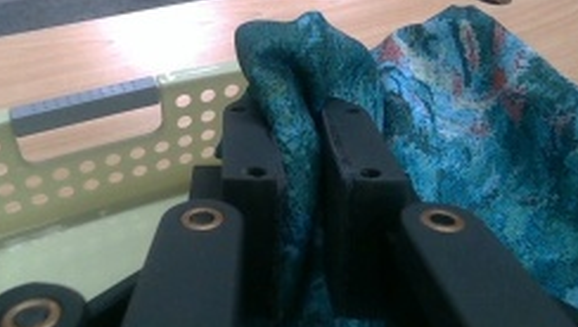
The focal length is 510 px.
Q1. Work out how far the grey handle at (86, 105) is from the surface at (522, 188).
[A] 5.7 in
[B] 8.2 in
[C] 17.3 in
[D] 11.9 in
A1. [B]

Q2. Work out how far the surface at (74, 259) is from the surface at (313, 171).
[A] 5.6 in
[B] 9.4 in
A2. [B]

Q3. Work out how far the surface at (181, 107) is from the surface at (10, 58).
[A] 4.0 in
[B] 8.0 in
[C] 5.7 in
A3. [B]

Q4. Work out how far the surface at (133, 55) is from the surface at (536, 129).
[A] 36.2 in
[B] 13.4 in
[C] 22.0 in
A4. [B]

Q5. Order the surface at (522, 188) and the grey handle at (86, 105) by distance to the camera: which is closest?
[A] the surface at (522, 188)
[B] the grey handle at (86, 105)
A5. [A]

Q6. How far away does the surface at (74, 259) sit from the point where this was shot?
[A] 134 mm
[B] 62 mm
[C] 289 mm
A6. [C]

